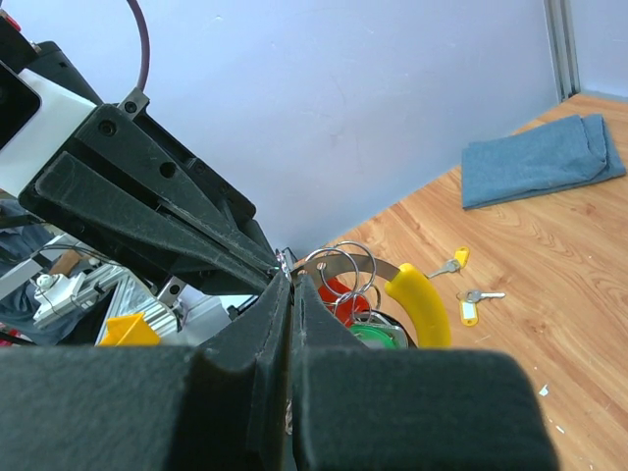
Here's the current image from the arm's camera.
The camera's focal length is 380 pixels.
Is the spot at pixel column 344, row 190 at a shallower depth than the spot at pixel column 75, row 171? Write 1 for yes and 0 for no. 0
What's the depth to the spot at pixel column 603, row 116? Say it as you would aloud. seventy-one centimetres
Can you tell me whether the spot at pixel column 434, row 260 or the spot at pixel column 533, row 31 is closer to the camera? the spot at pixel column 434, row 260
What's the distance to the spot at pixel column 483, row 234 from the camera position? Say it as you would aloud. sixty-four centimetres
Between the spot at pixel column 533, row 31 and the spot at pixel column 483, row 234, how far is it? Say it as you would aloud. forty-seven centimetres
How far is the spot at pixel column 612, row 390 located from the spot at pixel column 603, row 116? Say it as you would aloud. fifty-five centimetres
